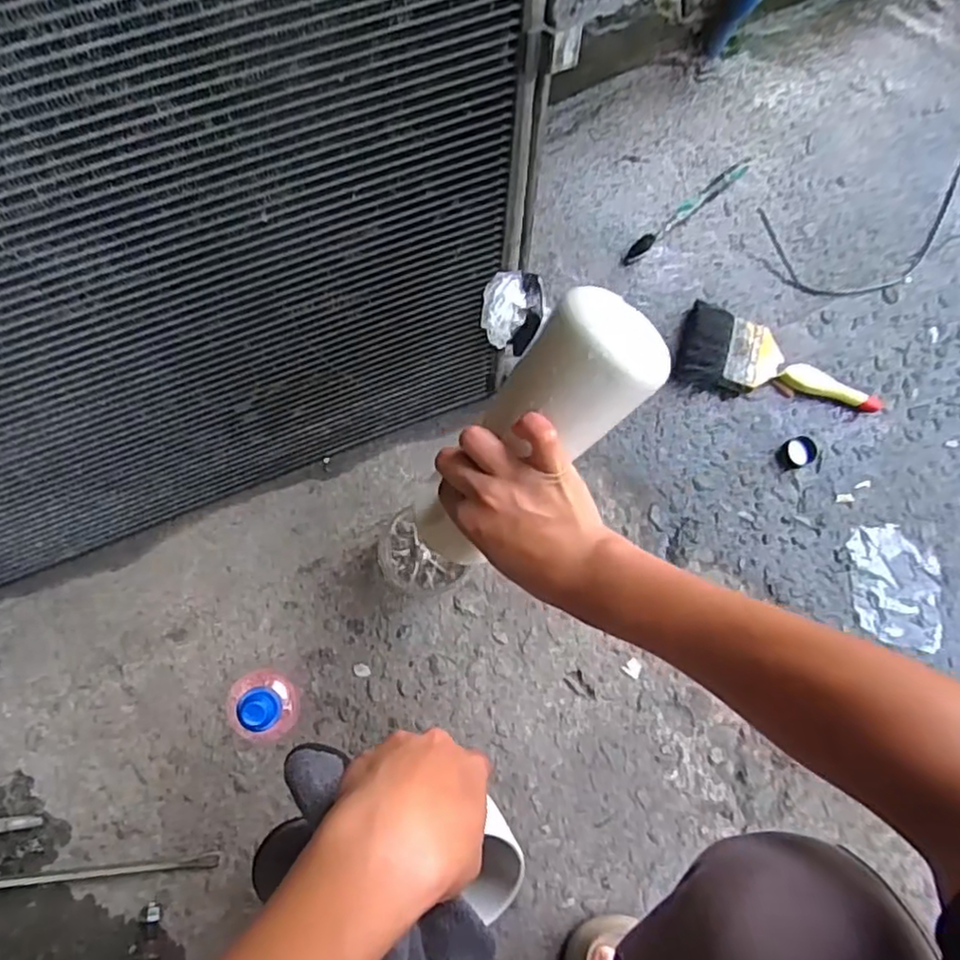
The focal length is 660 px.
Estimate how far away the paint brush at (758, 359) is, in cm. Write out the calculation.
Edges: (677, 338), (884, 407)
True size across the view ≈ 21.4 cm
Size in the image = √((884 - 677)² + (407 - 338)²) = 218 px
Distance = focal length · true size / size in the image = 660 · 21.4 / 218 = 64.8 cm
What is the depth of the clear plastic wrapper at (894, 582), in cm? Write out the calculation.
Edges: (894, 525), (894, 646)
True size across the view ≈ 11.9 cm
Size in the image = 646 - 525 = 121 px
Distance = focal length · true size / size in the image = 660 · 11.9 / 121 = 64.9 cm
